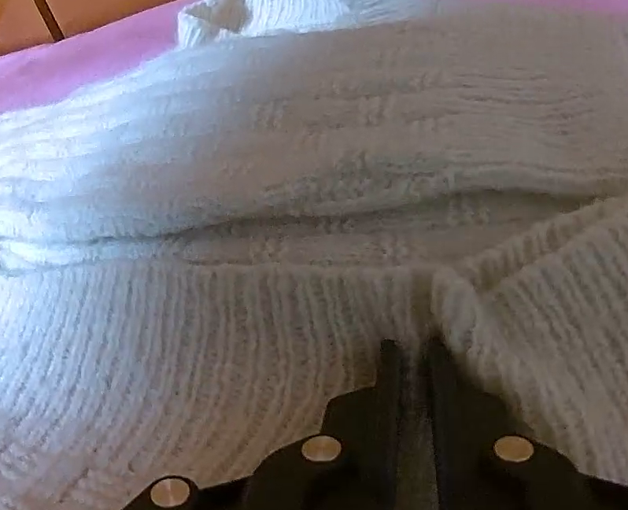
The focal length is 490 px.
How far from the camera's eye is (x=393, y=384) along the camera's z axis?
0.096 meters

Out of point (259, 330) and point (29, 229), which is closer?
point (259, 330)

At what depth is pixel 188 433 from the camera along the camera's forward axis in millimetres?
121

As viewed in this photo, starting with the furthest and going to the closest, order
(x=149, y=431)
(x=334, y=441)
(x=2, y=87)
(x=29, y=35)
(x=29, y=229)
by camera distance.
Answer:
1. (x=29, y=35)
2. (x=2, y=87)
3. (x=29, y=229)
4. (x=149, y=431)
5. (x=334, y=441)

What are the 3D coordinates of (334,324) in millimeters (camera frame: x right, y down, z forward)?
(5, 18, 124)

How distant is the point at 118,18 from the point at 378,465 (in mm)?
655

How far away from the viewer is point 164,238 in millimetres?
154

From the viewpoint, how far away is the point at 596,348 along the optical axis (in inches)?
3.93

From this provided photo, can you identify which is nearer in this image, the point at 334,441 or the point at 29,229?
the point at 334,441

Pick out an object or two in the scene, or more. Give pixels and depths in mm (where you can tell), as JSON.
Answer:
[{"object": "short stand-up collar", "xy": [220, 16]}, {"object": "small white knitted sweater", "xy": [267, 153], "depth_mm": 151}]

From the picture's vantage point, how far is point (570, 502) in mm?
55

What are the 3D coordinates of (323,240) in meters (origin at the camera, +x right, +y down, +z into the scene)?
(0.003, -0.004, 0.140)

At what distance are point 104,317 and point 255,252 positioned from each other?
0.056 meters

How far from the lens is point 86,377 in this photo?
0.138 meters

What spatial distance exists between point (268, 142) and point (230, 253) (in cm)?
3.8

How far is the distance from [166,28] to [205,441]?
42.8 cm

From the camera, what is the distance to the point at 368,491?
68mm

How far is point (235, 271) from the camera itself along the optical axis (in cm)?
13.9
